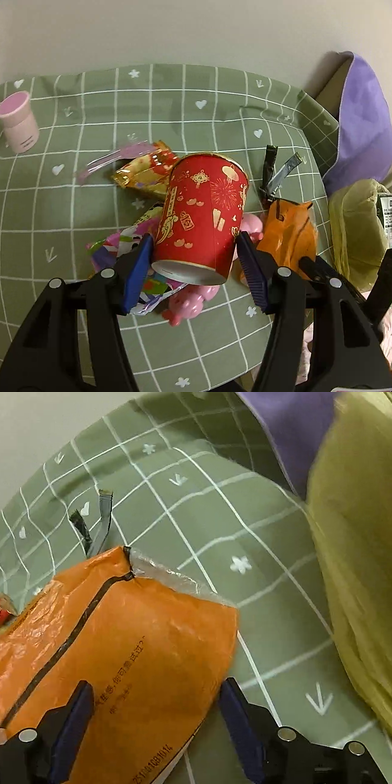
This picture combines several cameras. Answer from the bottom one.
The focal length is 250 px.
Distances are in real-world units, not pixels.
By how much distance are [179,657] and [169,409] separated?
258 millimetres

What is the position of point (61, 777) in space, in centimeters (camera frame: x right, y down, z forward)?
(-3.9, 5.7, 5.4)

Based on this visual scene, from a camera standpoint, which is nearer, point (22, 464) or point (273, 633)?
point (273, 633)

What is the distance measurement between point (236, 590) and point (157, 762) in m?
0.111

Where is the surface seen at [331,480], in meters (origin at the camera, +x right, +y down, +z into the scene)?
(0.077, -0.061, 0.119)

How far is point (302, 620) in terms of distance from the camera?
137 mm

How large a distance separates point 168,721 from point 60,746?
2.20 inches

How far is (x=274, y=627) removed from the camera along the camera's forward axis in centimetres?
14.1

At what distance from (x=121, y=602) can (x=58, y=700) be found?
0.186 feet

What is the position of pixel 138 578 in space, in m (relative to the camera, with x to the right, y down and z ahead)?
(-0.032, -0.005, 0.139)

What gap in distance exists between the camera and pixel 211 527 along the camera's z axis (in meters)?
0.191

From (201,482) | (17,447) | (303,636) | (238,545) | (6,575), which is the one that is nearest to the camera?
(303,636)

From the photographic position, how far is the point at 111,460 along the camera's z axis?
0.823ft

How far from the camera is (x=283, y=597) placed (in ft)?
0.492

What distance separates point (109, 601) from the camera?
0.122 m

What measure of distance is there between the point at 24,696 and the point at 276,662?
13.1 cm

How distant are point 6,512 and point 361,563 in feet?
1.246

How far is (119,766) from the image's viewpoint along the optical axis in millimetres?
92

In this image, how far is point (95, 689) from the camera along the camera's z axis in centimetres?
10.3

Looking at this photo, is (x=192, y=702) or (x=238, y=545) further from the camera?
(x=238, y=545)

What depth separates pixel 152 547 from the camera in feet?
0.671

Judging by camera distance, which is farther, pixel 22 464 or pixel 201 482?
pixel 22 464

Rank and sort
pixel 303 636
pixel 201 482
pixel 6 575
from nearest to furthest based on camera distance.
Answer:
1. pixel 303 636
2. pixel 201 482
3. pixel 6 575
